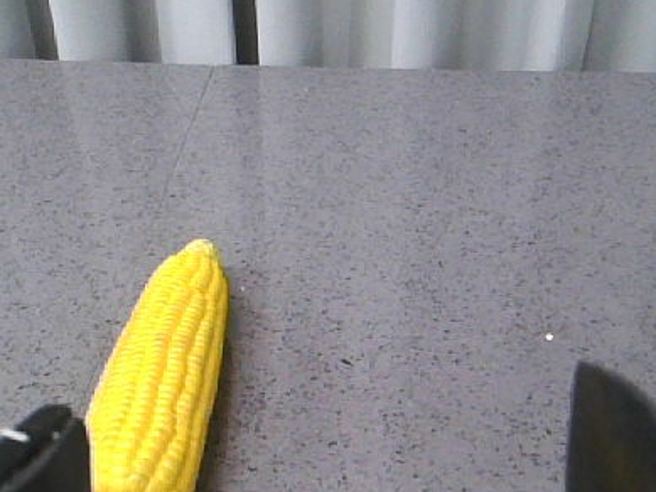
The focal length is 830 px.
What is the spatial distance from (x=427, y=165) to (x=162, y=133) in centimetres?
19.5

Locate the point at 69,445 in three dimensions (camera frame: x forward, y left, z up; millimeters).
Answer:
(106, 33, -25)

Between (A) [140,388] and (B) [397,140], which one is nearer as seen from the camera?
(A) [140,388]

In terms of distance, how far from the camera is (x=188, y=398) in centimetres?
33.9

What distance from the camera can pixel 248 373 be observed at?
1.338 feet

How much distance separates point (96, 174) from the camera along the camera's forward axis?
0.559 metres

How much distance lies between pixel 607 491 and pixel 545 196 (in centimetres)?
45.4

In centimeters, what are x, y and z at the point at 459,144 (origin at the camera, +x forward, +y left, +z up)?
(59.7, -9.5, 7.3)

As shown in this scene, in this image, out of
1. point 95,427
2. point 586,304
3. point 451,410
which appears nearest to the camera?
point 95,427

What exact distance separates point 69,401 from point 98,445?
8.4 centimetres

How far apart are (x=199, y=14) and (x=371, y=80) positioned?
154mm

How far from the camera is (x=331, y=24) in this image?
71.0cm

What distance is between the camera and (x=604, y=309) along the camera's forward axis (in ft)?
1.473

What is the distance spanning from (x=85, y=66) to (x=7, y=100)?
8.0cm

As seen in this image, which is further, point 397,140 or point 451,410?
point 397,140

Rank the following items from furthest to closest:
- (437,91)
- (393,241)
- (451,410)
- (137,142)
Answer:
(437,91), (137,142), (393,241), (451,410)

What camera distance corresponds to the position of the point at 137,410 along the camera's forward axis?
0.325m

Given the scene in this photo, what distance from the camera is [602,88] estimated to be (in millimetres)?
675

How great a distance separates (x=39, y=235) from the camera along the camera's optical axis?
1.647ft

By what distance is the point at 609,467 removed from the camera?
4.06 inches

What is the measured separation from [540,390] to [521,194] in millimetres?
178

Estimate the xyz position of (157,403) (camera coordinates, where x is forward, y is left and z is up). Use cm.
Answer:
(32.9, 6.7, -6.2)

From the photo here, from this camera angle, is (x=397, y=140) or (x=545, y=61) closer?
(x=397, y=140)
